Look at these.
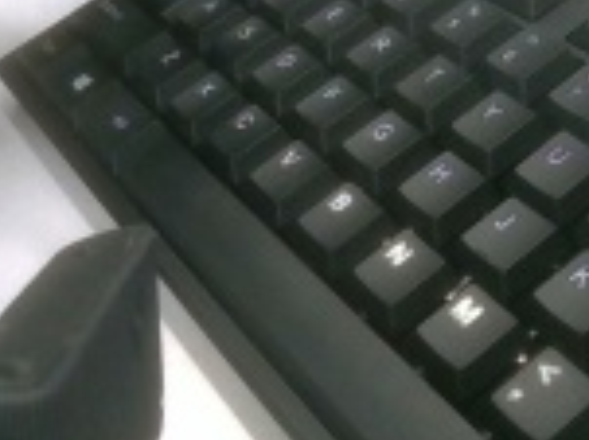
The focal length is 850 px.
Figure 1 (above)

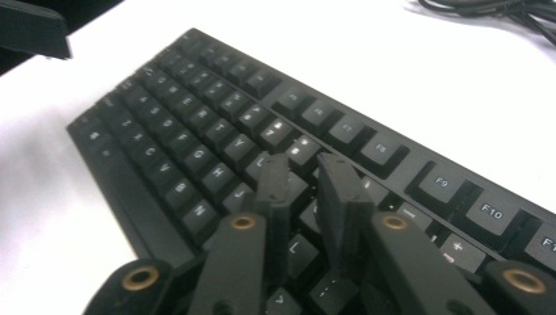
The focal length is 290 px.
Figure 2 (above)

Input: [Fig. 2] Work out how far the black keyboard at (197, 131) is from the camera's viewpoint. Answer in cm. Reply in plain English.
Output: Roughly 16.9 cm from the viewpoint.
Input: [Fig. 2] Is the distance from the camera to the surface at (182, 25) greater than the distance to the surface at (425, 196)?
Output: yes
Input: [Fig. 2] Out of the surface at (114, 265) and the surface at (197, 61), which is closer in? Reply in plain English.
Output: The surface at (114, 265).
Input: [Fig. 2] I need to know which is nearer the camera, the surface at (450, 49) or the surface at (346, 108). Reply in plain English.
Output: The surface at (346, 108) is in front.
